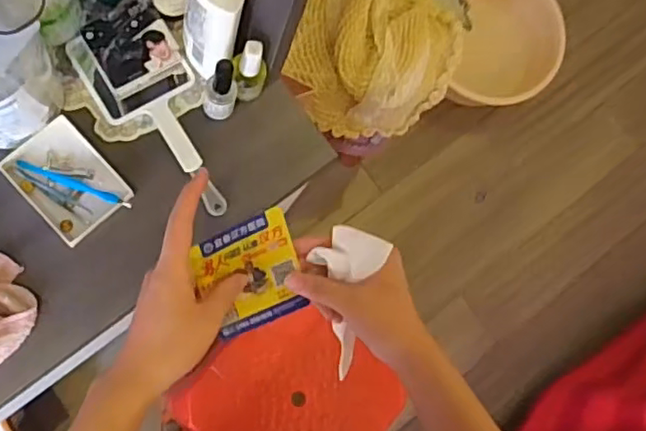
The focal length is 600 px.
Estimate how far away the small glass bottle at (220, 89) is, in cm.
51.5
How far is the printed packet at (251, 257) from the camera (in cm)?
43.5
